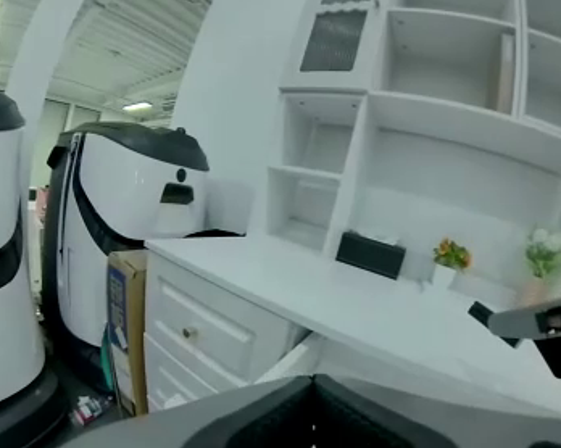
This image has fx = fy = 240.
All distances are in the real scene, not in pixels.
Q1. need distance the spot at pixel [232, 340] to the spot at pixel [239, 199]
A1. about 880 mm

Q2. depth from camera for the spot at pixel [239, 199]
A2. about 1196 mm

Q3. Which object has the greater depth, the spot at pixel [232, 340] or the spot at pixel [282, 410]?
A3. the spot at pixel [232, 340]

